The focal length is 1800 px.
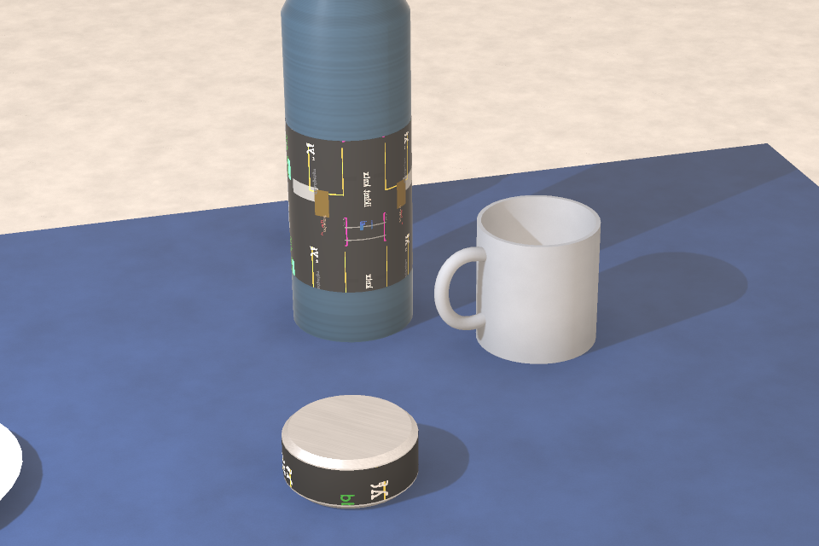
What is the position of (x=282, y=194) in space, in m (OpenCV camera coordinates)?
(-0.218, -0.136, 3.104)

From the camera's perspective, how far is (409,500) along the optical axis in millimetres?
1107

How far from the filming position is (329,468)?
1084 mm

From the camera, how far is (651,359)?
1.262 metres

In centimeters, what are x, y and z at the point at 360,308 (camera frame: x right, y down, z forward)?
(-3.5, 2.5, 127.6)

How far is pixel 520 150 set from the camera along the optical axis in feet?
10.723

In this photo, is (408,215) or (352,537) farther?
(408,215)

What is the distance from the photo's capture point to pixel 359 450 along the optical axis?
1093 millimetres

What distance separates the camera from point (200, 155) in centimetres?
326.0

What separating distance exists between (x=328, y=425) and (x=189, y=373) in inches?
6.60

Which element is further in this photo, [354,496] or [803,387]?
[803,387]

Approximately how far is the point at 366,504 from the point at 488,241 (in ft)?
0.753

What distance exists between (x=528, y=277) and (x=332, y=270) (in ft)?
0.459

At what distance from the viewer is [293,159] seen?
49.13 inches

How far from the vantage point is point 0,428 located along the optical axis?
1158 mm

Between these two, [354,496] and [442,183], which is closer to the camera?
[354,496]

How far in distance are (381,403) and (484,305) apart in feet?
0.495
